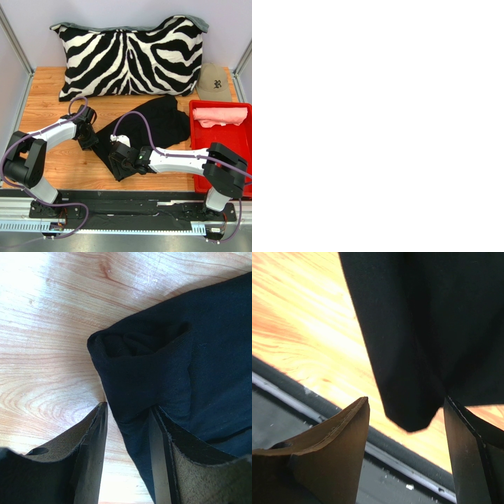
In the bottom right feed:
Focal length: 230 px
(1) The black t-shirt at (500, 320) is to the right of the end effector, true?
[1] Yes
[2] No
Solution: 1
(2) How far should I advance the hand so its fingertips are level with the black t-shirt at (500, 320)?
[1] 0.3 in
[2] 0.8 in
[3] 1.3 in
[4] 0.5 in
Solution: 3
